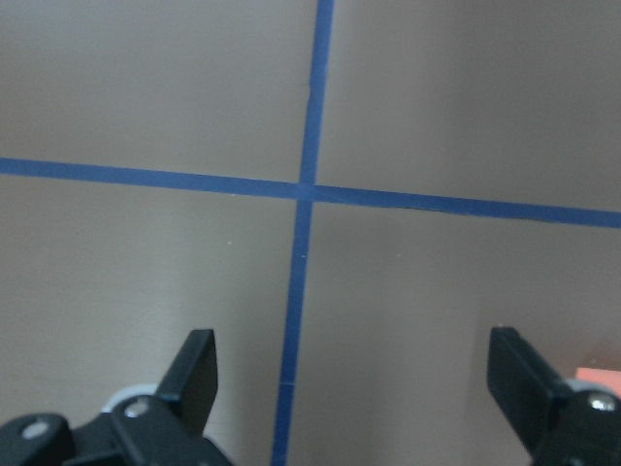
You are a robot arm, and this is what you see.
**i need the depth for point (234, 270)
Report lengths in mm.**
271 mm.

**Estimate how far point (571, 97) lies from point (210, 432) in the physical scene. Report lengths in mm.**
302 mm.

**Distance between point (404, 106) and point (234, 270) please
Report lengths in mm.**
145 mm.

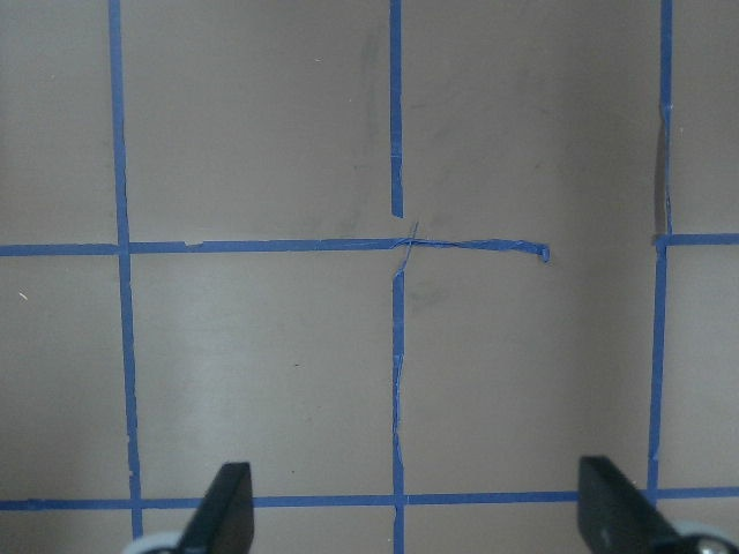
**i need the depth for point (319, 182)
Report lengths in mm.**
476 mm.

**Estimate how far point (694, 186) lies from point (363, 473) in the physical scene. Report lengths in mm.**
402 mm.

**Distance between point (215, 161) and point (291, 428) please
Report lengths in mm.**
254 mm.

